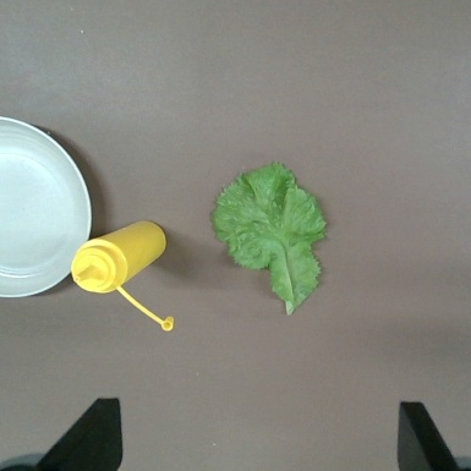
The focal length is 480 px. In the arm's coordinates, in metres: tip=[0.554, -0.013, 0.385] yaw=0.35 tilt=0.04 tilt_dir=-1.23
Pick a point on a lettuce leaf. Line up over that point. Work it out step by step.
Lettuce leaf: pixel (269, 220)
Spot straight below the gripper: (282, 243)
Gap right in the image ≈ -0.013 m
Gap up in the image ≈ 0.026 m
Image right, in the arm's axes = (cos(yaw), sin(yaw)) = (cos(0.35), sin(0.35)) = (0.939, 0.343)
Image up, in the arm's axes = (-sin(yaw), cos(yaw)) = (-0.343, 0.939)
Move = gap right × image right + gap up × image up = -0.013 × (0.939, 0.343) + 0.026 × (-0.343, 0.939) = (-0.021, 0.020) m
Goal = tip + move = (0.554, -0.013) + (-0.021, 0.020) = (0.533, 0.007) m
Distance to move = √((-0.021)² + 0.020²) = 0.029 m
Lined up before the move (within 0.02 m)? 0.029 ≥ 0.02, so no
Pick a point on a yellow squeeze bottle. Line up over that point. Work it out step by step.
Yellow squeeze bottle: pixel (114, 257)
Spot straight below the gripper: (282, 243)
Gap right in the image ≈ -0.141 m
Gap up in the image ≈ 0.011 m (measured in the arm's xy plane; from this camera angle, the point appears below the landing spot)
Image right, in the arm's axes = (cos(yaw), sin(yaw)) = (cos(0.35), sin(0.35)) = (0.939, 0.343)
Image up, in the arm's axes = (-sin(yaw), cos(yaw)) = (-0.343, 0.939)
Move = gap right × image right + gap up × image up = -0.141 × (0.939, 0.343) + 0.011 × (-0.343, 0.939) = (-0.136, -0.038) m
Goal = tip + move = (0.554, -0.013) + (-0.136, -0.038) = (0.418, -0.051) m
Distance to move = √((-0.136)² + (-0.038)²) = 0.141 m
Lined up before the move (within 0.02 m)? 0.141 ≥ 0.02, so no
